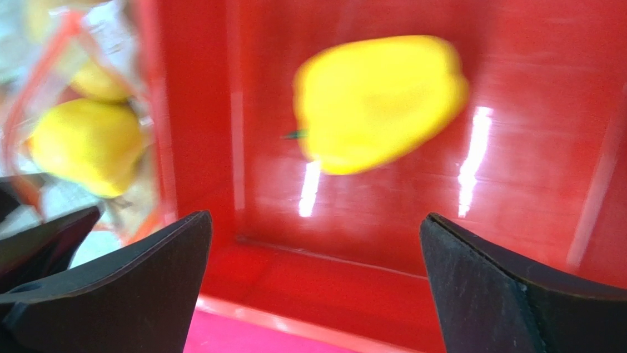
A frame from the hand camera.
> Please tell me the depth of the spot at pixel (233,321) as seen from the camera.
31.9cm.
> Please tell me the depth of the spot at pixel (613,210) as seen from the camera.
21.6cm.
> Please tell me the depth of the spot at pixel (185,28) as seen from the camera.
22.9cm.
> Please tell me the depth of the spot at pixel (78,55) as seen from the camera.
25.4cm.
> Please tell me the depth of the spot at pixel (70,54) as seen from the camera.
25.4cm.
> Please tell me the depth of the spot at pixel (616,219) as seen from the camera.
21.5cm.
